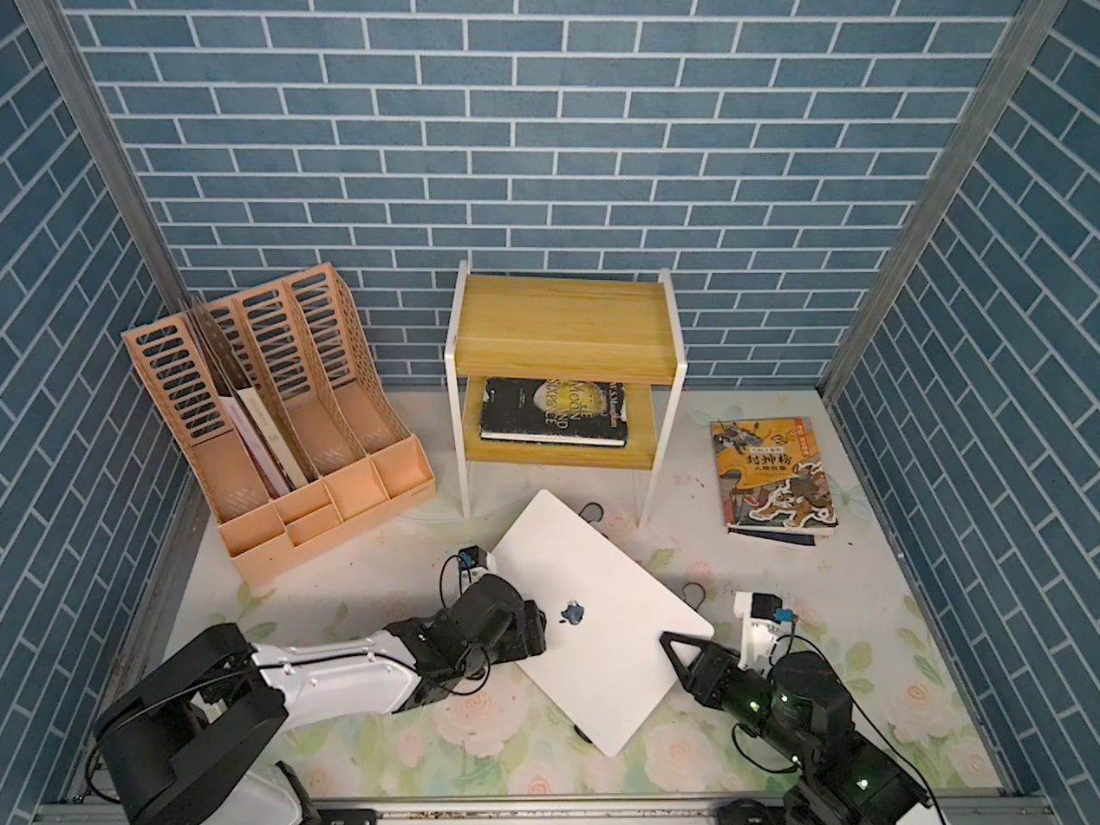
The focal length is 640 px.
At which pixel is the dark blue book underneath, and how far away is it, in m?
(777, 535), 1.024 m
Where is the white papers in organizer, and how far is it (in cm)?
(278, 467), 93.0 cm
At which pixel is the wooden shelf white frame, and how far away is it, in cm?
(626, 331), 84.2 cm
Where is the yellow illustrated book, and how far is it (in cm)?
(771, 473), 108.5 cm
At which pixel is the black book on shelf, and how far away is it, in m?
(513, 410), 0.961 m
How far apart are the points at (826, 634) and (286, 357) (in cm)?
96.1
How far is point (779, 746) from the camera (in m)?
0.67
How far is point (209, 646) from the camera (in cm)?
47.2
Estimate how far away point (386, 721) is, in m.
0.84
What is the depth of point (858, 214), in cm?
99.5
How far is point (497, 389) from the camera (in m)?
0.98
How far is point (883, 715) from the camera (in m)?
0.85
